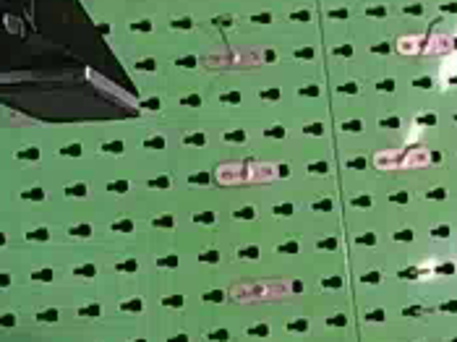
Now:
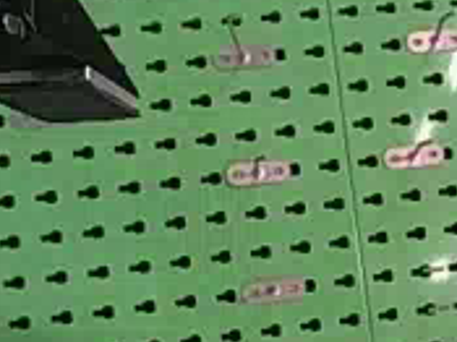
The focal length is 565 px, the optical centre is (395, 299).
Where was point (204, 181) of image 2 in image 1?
[193, 180]
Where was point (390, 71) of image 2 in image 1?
[379, 74]
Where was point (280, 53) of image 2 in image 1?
[270, 54]
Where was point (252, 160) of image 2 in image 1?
[240, 160]
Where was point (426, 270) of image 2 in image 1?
[413, 272]
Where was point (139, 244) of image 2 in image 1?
[126, 242]
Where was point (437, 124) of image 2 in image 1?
[425, 127]
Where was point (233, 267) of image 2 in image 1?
[221, 267]
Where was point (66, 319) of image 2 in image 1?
[51, 317]
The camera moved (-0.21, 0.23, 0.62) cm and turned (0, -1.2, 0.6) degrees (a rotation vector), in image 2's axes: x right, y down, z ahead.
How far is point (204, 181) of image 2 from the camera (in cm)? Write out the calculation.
Same point in image 1: (193, 180)
Lens distortion: small
Corrected for the turn = (193, 180) rotated by (0, 1.2, -0.6) degrees = (205, 183)
Parallax in y = 183 - 181 = 2 px, too small to triangulate
Estimated depth ≈ 72.0 cm
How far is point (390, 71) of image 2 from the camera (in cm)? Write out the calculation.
Same point in image 1: (379, 74)
Lens distortion: small
Corrected for the turn = (379, 74) rotated by (0, 1.2, -0.6) degrees = (388, 74)
Parallax in y = 74 - 71 = 3 px, too small to triangulate
Estimated depth ≈ 73.2 cm
